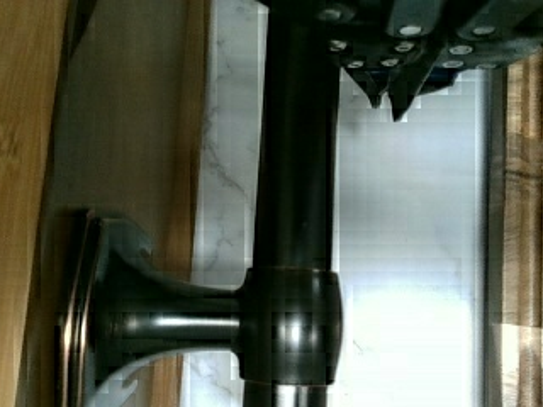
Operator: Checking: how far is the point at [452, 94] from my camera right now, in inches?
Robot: About 8.6 in.
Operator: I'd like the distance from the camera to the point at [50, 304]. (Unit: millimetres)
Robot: About 98 mm.
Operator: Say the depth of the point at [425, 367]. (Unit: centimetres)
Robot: About 20.2 cm.
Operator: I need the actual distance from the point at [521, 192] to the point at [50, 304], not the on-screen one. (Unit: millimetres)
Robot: About 174 mm.
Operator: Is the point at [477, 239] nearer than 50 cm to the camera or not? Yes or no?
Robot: Yes.
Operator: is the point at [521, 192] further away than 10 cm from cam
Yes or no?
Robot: Yes.
